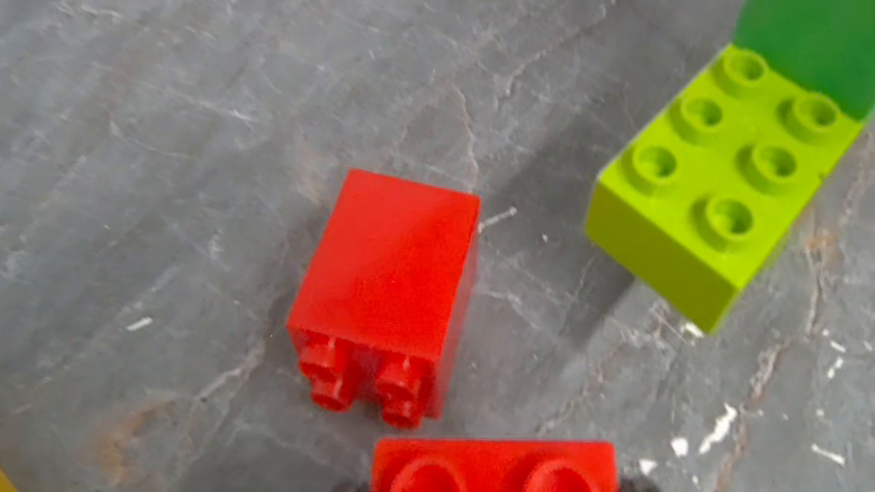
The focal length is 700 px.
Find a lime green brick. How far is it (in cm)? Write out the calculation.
Position in the image: (696, 205)
Edges: (638, 276), (790, 81)
Size in the image = √((790 − 638)² + (276 − 81)²) = 247 px
Actual size ≈ 5.0 cm
Depth = focal length × actual size / size in the image = 700 × 5.0 / 247 = 14.2 cm
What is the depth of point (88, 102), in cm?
21.1
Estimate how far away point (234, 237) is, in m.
0.186
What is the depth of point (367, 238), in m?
0.152
